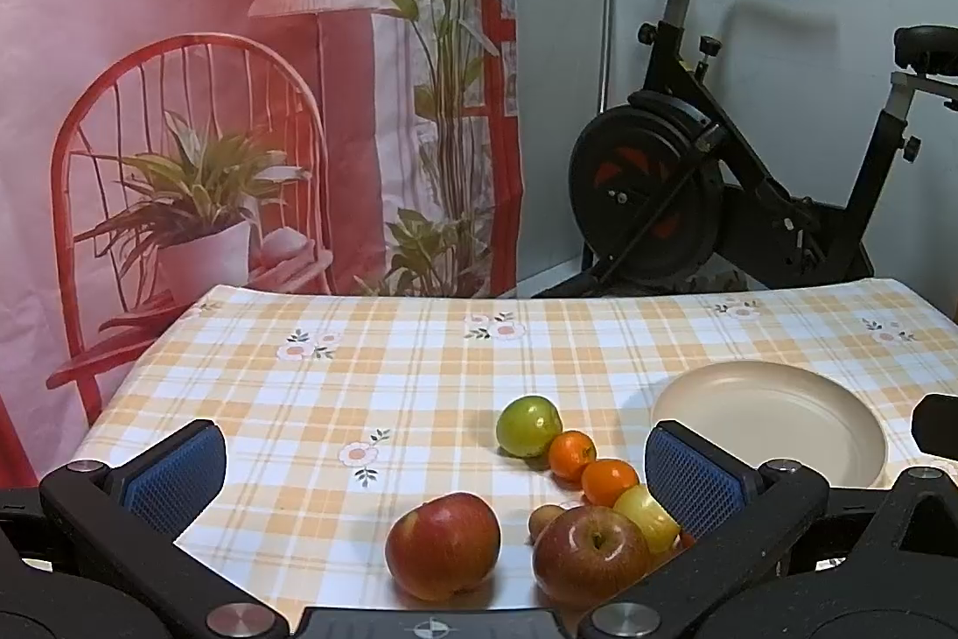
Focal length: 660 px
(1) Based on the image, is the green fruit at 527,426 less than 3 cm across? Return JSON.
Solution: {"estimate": false}
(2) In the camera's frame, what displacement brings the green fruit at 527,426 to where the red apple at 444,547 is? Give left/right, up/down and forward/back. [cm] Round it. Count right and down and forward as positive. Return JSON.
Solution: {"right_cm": -6, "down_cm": 4, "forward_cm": -12}
